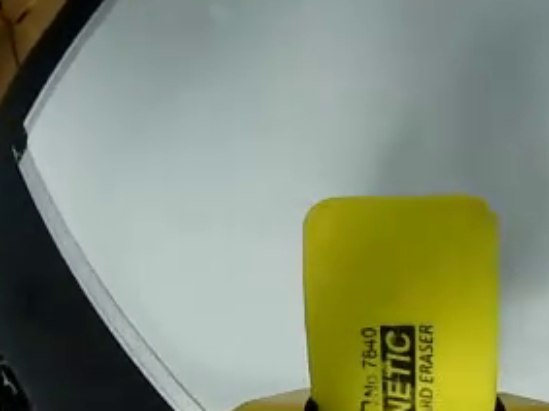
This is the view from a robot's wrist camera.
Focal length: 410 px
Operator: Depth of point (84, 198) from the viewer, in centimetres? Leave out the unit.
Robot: 24.4
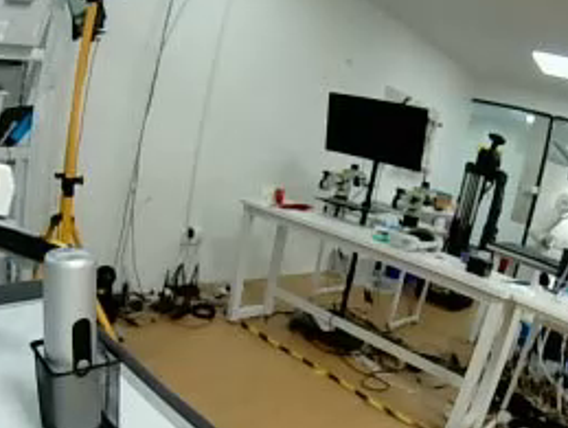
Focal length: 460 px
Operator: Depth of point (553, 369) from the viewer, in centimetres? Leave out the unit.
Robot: 241.1
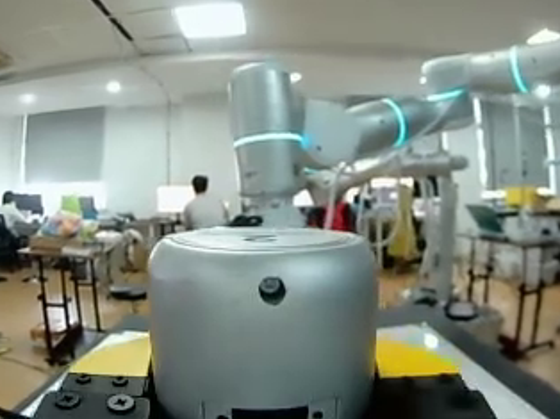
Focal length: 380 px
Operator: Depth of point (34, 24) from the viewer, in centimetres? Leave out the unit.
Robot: 257.2
